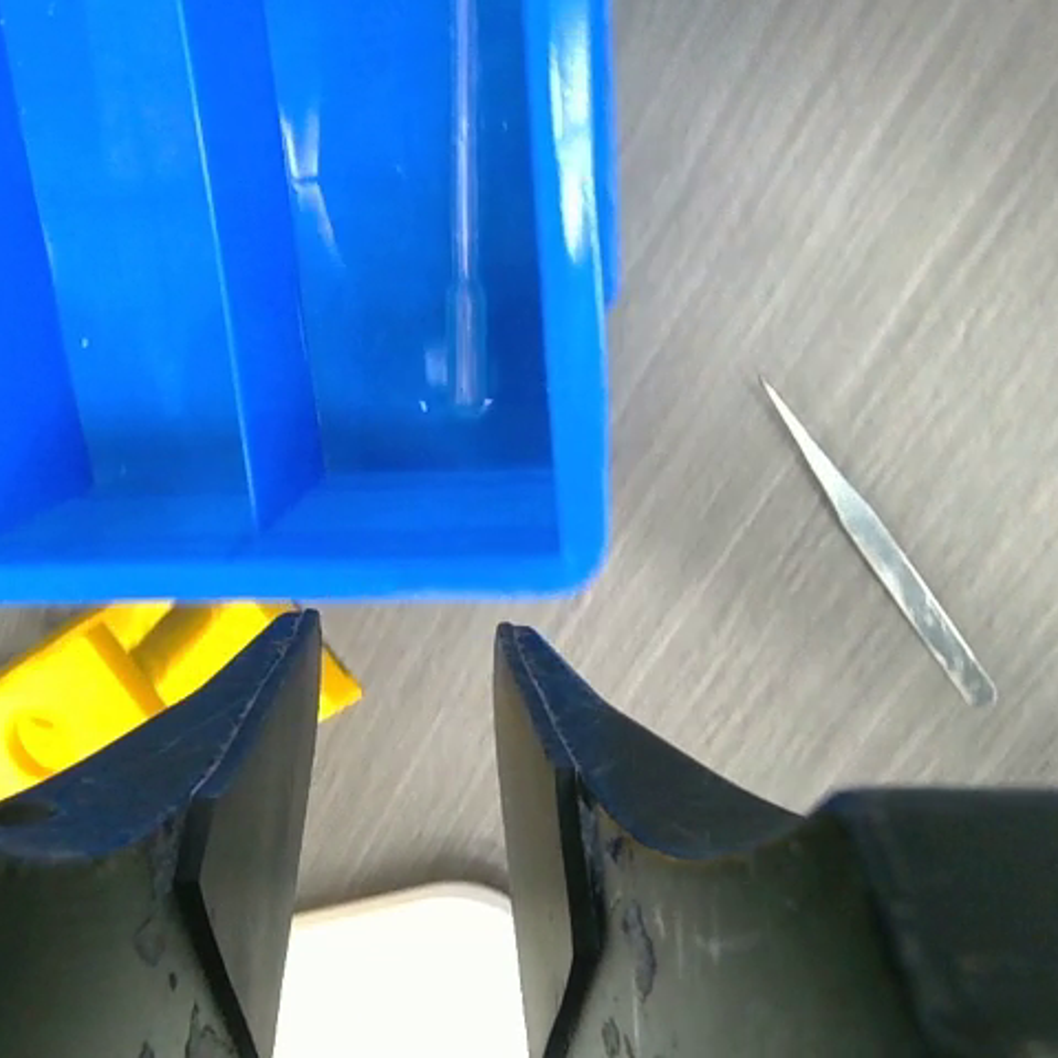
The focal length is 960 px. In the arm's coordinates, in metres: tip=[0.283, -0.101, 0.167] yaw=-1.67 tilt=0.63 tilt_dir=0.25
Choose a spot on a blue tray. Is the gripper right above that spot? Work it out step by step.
Blue tray: pixel (31, 541)
Where the gripper would land: (528, 446)
Offset right in the picture ≈ -0.130 m
Offset up in the picture ≈ -0.021 m
Picture right, in the arm's axes = (cos(yaw), sin(yaw)) = (cos(-1.67), sin(-1.67)) = (-0.099, -0.995)
Picture up, in the arm's axes = (-sin(yaw), cos(yaw)) = (0.995, -0.099)
Move = offset right × picture right + offset up × picture up = -0.130 × (-0.099, -0.995) + (-0.021) × (0.995, -0.099) = (-0.008, 0.131) m
Target = tip + move = (0.283, -0.101) + (-0.008, 0.131) = (0.275, 0.030) m
Distance to move = √((-0.008)² + 0.131²) = 0.131 m
Lined up (within 0.02 m)? 0.131 ≥ 0.02, so no
